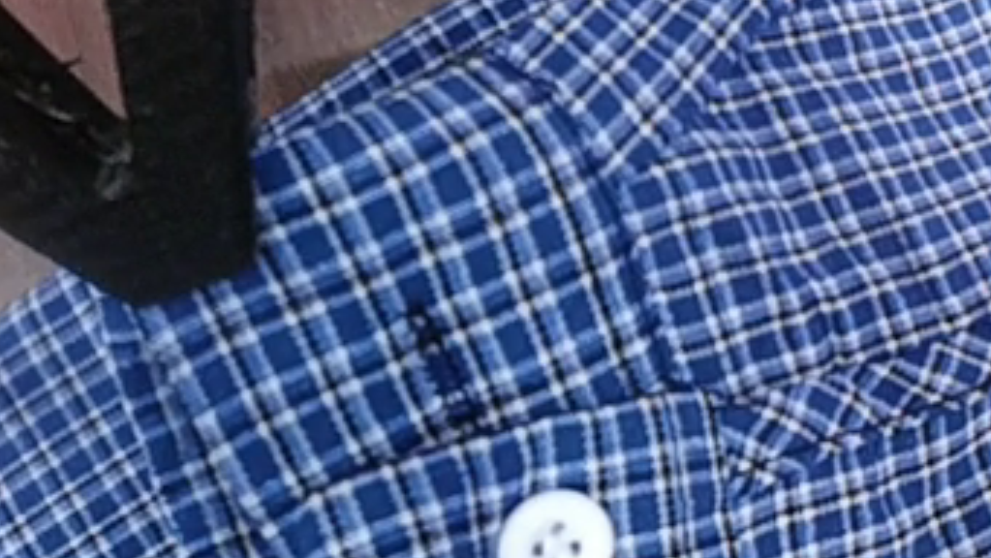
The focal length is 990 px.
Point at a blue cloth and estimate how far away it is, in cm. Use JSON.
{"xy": [884, 216], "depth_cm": 12.1}
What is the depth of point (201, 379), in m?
0.106
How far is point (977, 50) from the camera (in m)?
0.127
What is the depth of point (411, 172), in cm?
10.7
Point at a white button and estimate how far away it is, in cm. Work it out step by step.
Position in the image: (559, 536)
Opposite edges: (498, 549), (611, 549)
Apparent size = 611 − 498 = 113 px
Real size ≈ 1.2 cm
Distance = focal length × real size / apparent size = 990 × 1.2 / 113 = 10.5 cm
